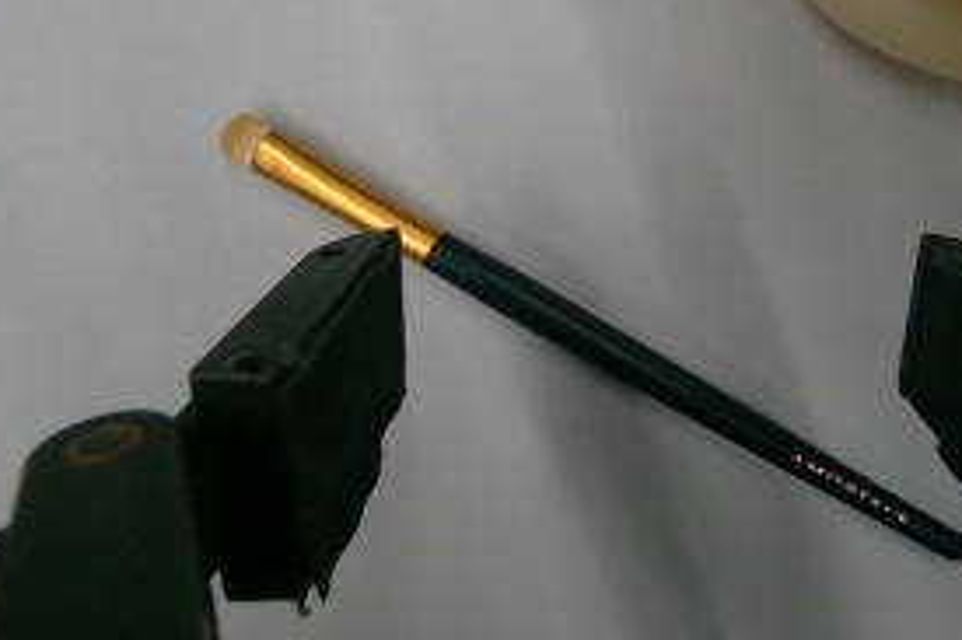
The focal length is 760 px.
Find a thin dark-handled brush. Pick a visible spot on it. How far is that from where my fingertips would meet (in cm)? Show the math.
Where the fingertips would meet: at (639, 264), depth ~ 11.2 cm
Thin dark-handled brush: at (592, 333), depth ~ 13.5 cm
Forward = object depth - fingertip depth = 13.5 - 11.2 = 2.3 cm
Right of the fingertips ~ -0.6 cm
Down from the fingertips ~ 1.4 cm
Total distance = sqrt(forward**2 + right**2 + down**2) = sqrt(2.3**2 + (-0.6)**2 + 1.4**2) = 2.8 cm
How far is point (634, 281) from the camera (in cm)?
13.8
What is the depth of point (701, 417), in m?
0.14
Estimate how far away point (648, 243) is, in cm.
13.9
